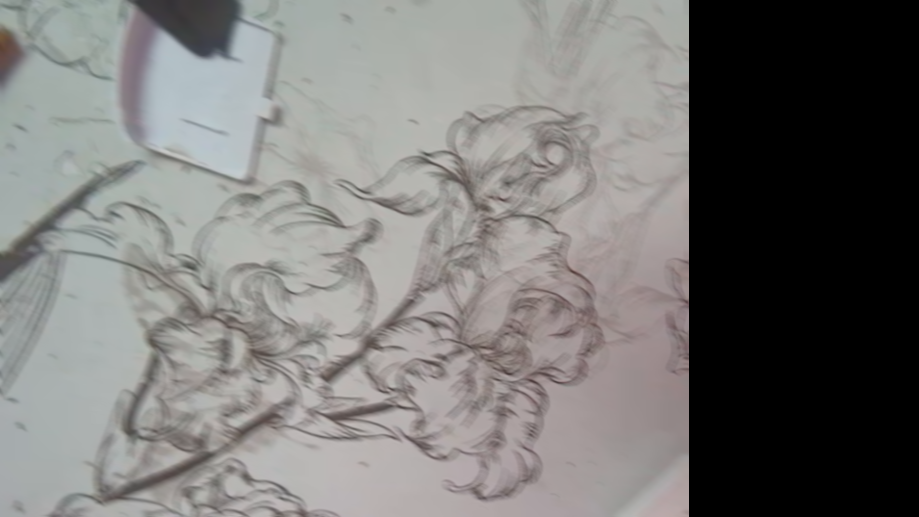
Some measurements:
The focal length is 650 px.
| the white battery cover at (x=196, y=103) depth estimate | 0.261 m. |
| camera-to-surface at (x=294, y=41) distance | 0.254 m. |
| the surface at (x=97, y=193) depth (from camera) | 0.273 m. |
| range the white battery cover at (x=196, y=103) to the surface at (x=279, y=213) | 0.041 m. |
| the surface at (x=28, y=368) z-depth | 0.284 m. |
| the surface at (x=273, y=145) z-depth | 0.258 m. |
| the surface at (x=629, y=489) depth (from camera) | 0.239 m. |
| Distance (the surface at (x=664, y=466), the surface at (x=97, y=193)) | 0.231 m. |
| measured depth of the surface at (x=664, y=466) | 0.236 m. |
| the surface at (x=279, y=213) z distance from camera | 0.260 m. |
